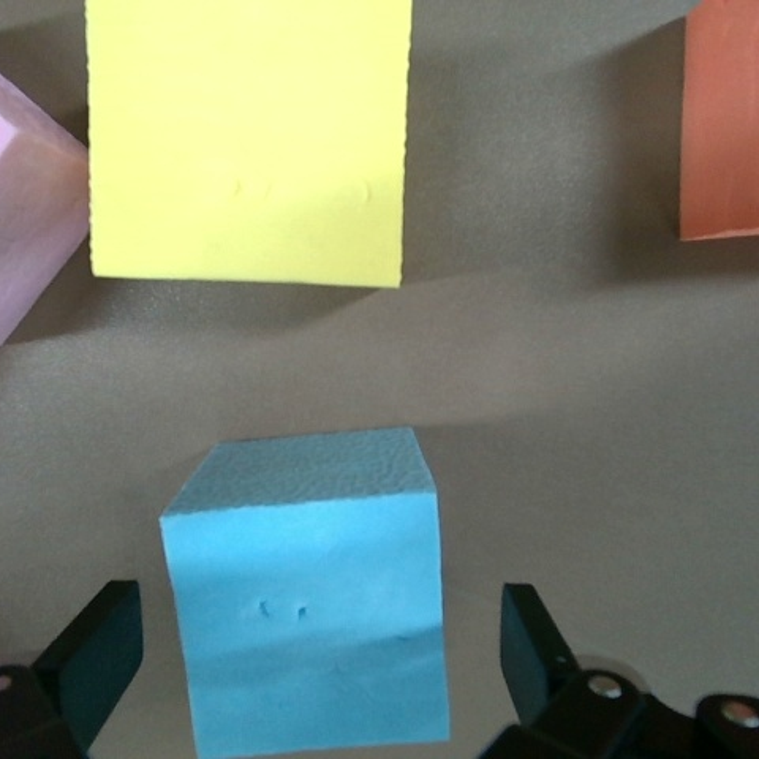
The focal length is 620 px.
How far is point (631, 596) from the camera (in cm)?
19.8
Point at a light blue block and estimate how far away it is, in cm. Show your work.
Location: (307, 593)
Edges: (176, 605), (441, 582)
Size in pixels = sqrt((441 - 176)^2 + (605 - 582)^2) = 266 px
True size ≈ 5.8 cm
Distance = focal length * true size / size in pixels = 620 * 5.8 / 266 = 13.5 cm
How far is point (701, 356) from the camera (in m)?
0.18
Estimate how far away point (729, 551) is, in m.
0.20
